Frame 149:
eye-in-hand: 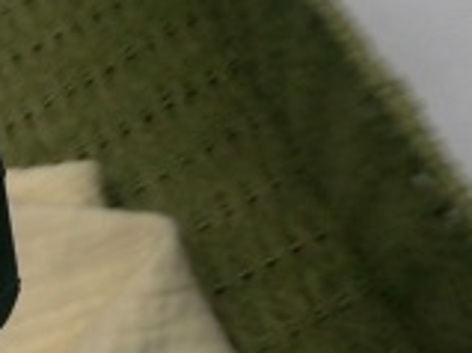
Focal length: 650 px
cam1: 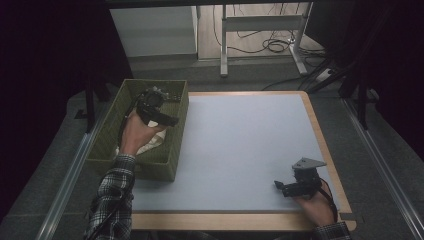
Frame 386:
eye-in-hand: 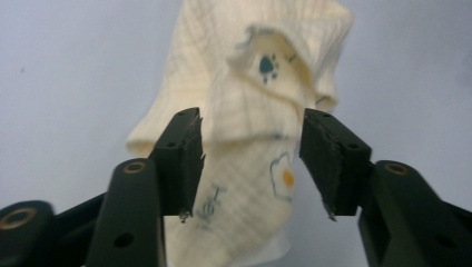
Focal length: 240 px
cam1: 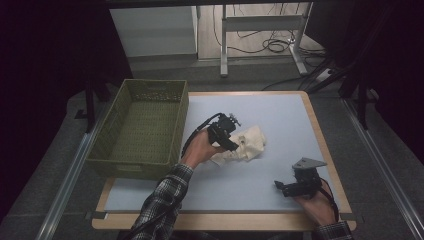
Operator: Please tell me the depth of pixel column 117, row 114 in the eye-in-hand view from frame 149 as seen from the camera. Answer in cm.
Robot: 26.5
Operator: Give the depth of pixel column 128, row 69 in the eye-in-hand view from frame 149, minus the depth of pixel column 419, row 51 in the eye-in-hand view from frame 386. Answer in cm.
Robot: 8.9
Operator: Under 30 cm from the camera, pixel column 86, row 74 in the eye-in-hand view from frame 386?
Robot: Yes
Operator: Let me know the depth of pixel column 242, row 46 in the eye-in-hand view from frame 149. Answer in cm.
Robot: 24.2
